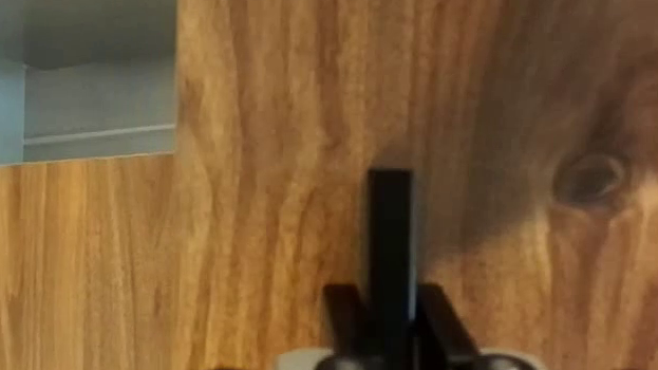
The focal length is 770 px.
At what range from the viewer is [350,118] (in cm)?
18.1

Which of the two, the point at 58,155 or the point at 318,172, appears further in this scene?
the point at 58,155

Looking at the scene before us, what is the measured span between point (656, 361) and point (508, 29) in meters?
0.08

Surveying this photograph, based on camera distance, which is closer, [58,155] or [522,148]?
[522,148]

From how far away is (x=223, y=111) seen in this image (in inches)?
7.23

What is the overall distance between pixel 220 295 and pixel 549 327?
0.07m

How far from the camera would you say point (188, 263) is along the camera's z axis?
0.595 feet

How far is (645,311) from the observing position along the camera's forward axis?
175 mm

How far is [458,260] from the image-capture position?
17.7 cm

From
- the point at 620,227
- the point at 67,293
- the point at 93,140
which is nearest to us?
the point at 620,227

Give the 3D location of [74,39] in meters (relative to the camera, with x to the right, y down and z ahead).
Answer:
(-0.275, -0.157, 0.824)

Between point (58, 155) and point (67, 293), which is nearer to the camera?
point (67, 293)

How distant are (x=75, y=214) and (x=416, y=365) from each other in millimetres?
423

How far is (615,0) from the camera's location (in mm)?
180

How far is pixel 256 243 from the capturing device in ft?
0.59

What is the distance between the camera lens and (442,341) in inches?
5.56

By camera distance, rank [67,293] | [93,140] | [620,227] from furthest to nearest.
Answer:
[93,140] > [67,293] > [620,227]

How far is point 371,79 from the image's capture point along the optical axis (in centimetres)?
18.1

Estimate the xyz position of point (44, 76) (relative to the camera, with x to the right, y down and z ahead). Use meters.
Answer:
(-0.377, -0.144, 1.006)

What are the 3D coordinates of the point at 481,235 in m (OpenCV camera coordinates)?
(0.033, 0.011, 0.177)

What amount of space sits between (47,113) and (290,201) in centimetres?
90.1

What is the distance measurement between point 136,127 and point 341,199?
2.624 ft
